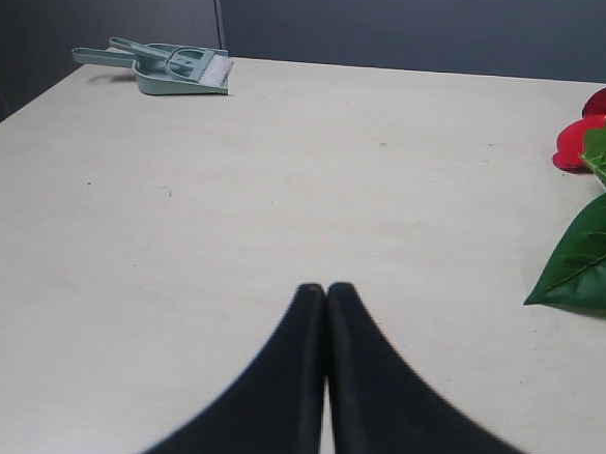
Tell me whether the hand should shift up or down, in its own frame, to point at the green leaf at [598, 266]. down
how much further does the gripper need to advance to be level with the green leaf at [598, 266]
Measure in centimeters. 19.2
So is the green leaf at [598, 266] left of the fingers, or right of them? right
